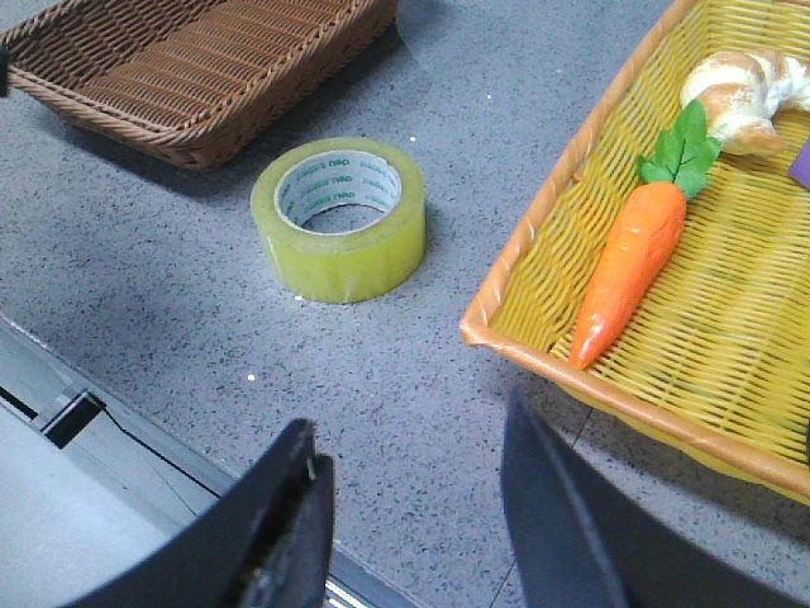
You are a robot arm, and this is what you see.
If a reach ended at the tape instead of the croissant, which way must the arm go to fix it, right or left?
right
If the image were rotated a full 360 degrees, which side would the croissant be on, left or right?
right
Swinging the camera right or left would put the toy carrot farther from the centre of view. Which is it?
left
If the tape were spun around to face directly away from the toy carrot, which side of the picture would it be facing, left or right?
left
